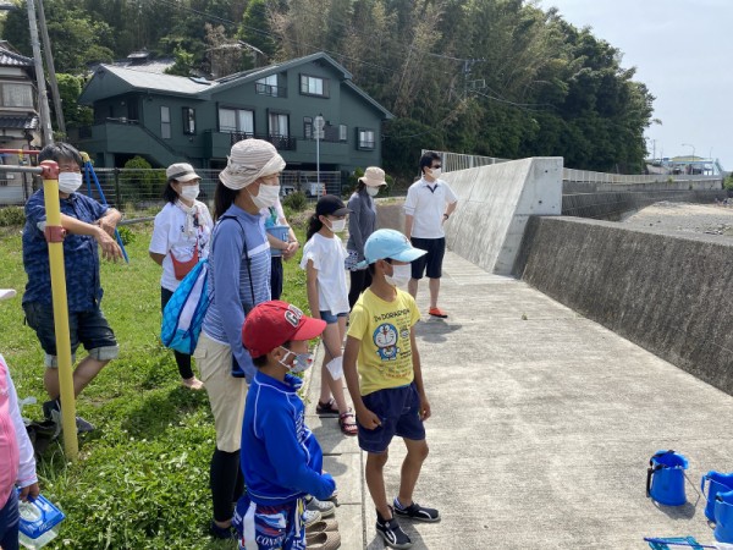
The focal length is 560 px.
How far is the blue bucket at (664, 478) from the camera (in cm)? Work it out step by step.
Edges: (667, 449), (668, 506)
Physical size ≈ 30.2 cm
Apparent size = √((668 − 667)² + (506 − 449)²) = 57 px
Distance from the camera = focal length × physical size ÷ apparent size = 560 × 30.2 ÷ 57 = 296.7 cm
